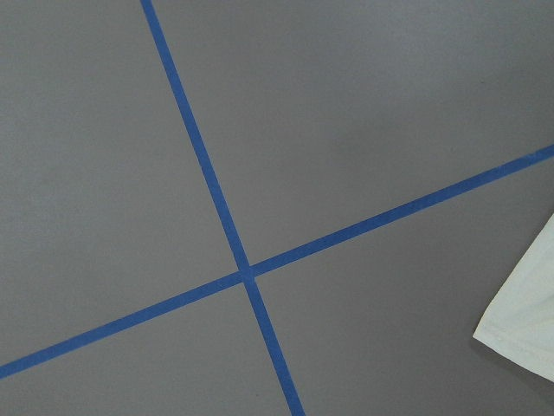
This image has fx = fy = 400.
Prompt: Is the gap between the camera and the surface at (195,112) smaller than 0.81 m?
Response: yes

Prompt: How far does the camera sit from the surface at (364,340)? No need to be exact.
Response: 0.33 m

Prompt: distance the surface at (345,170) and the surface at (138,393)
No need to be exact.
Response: 0.25 m

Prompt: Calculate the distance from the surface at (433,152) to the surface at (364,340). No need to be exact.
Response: 0.17 m

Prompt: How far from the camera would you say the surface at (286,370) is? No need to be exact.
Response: 0.33 m

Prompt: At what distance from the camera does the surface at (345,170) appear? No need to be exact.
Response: 0.35 m

